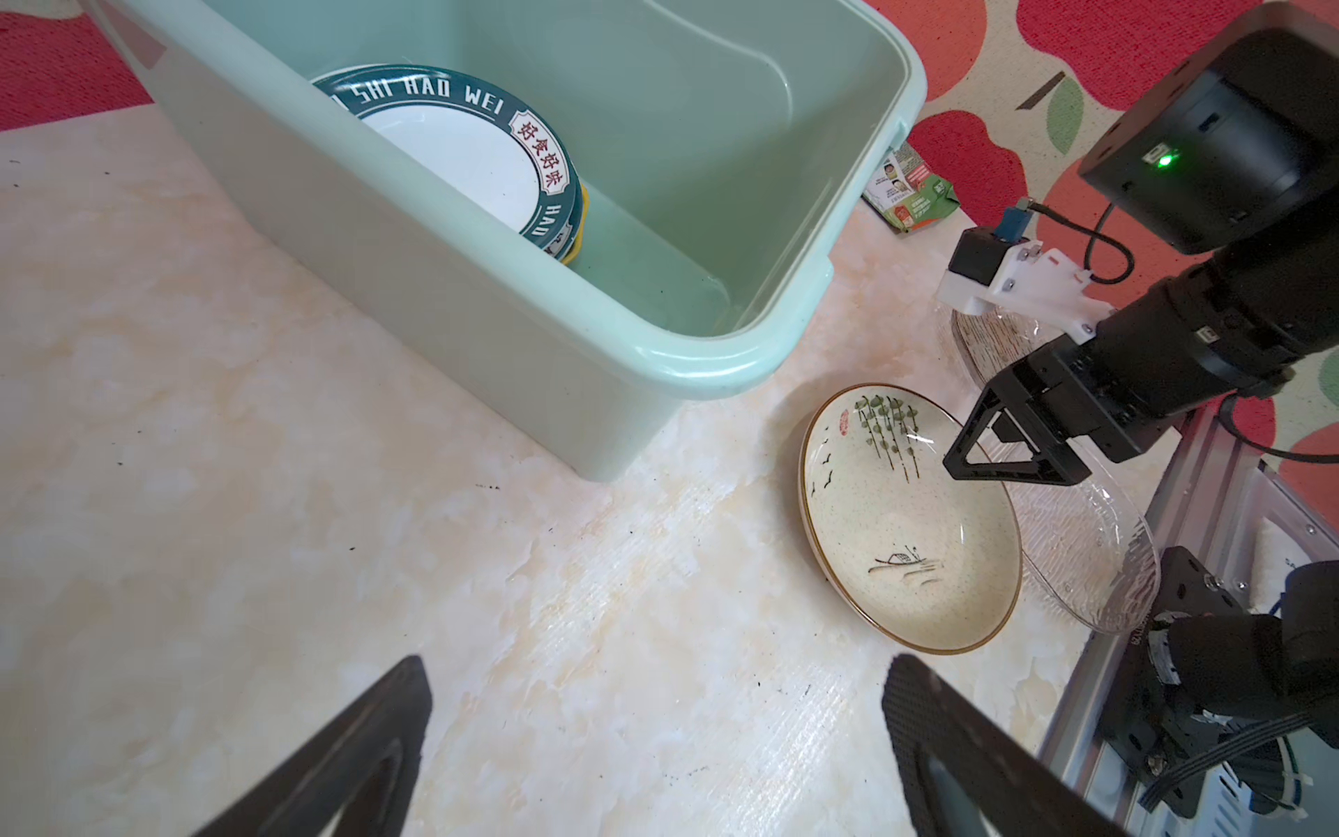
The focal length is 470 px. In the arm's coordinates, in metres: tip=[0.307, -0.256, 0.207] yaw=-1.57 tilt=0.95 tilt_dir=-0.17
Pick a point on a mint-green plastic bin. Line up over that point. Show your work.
Mint-green plastic bin: at (727, 111)
Where the gripper would land: (575, 668)
Gap right in the image ≈ 0.074 m
Gap up in the image ≈ 0.325 m
Image right, in the arm's axes = (cos(yaw), sin(yaw)) = (cos(-1.57), sin(-1.57)) = (0.001, -1.000)
Image up, in the arm's axes = (-sin(yaw), cos(yaw)) = (1.000, 0.001)
Move = gap right · image right + gap up · image up = 0.074 · (0.001, -1.000) + 0.325 · (1.000, 0.001) = (0.325, -0.074) m
New position = tip + move = (0.307, -0.256) + (0.325, -0.074) = (0.632, -0.330) m
Length of the move = √(0.325² + (-0.074)²) = 0.333 m
Lined up to begin with (within 0.02 m)? 0.333 ≥ 0.02, so no
